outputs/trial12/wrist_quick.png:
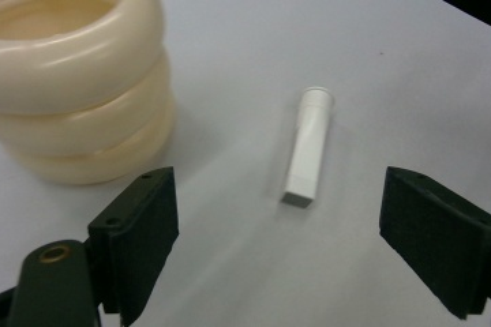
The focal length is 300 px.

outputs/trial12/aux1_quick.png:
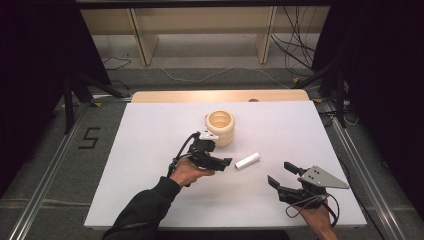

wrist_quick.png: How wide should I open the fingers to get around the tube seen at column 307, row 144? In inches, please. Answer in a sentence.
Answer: The estimated width of the tube seen at column 307, row 144 is 0.9 in.
